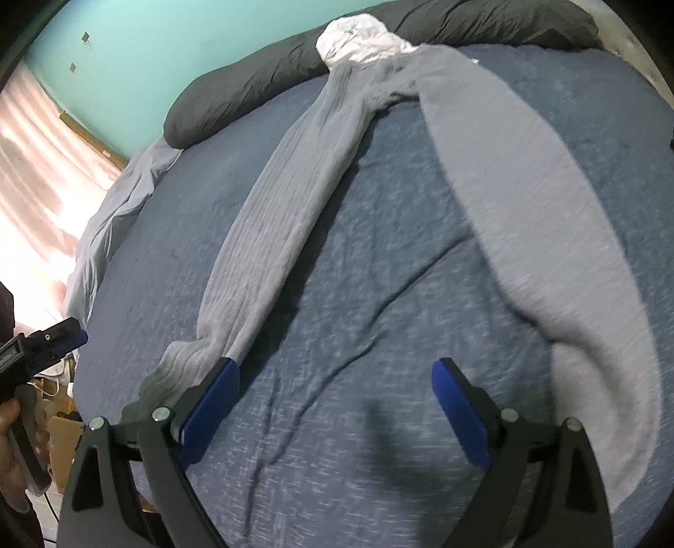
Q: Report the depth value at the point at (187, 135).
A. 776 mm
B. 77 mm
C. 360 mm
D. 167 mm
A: A. 776 mm
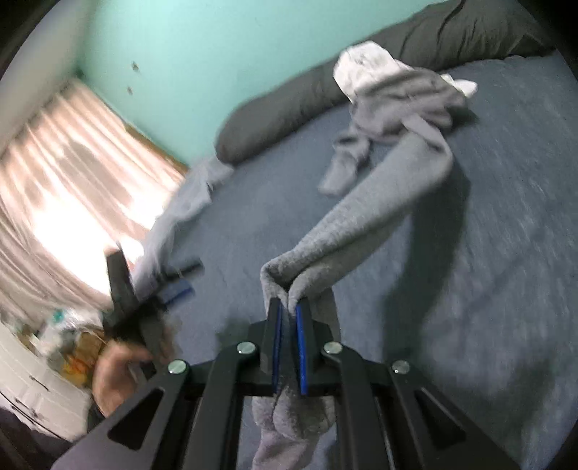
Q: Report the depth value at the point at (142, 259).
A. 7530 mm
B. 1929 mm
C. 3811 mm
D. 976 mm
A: D. 976 mm
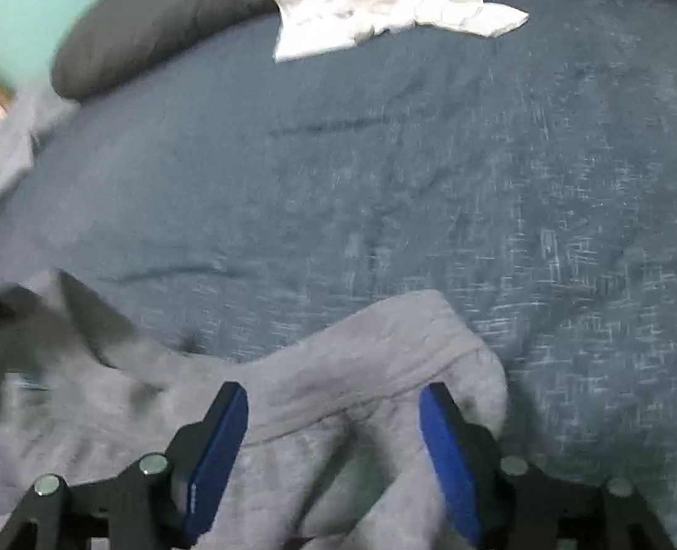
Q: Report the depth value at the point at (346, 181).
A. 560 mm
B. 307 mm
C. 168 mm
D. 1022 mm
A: B. 307 mm
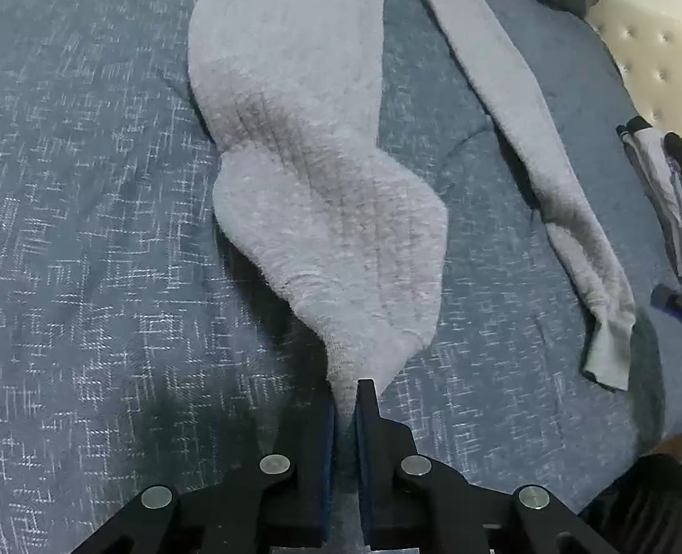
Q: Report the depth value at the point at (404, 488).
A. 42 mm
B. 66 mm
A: B. 66 mm
